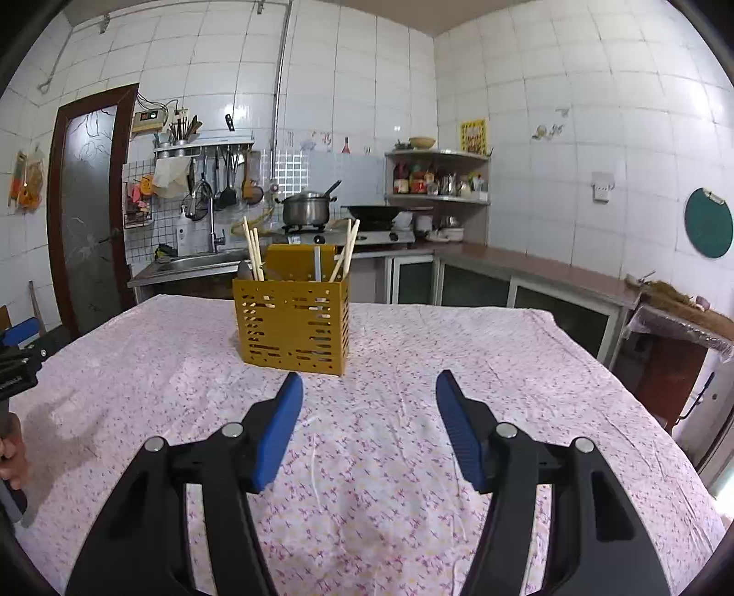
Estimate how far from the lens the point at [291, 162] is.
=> 1584 mm
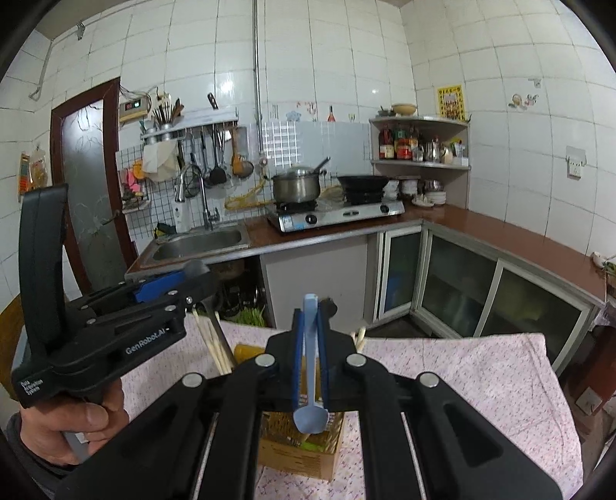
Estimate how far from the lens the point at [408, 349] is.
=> 416 mm
